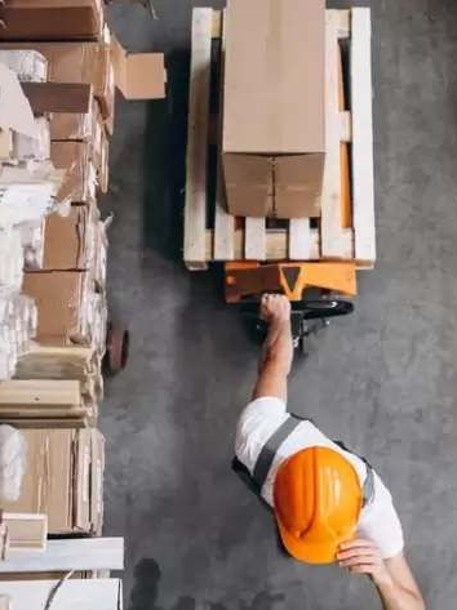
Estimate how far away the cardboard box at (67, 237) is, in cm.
317.4
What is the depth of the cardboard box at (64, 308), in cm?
310.0
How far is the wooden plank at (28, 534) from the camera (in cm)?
292.0
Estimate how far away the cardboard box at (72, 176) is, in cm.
325.8
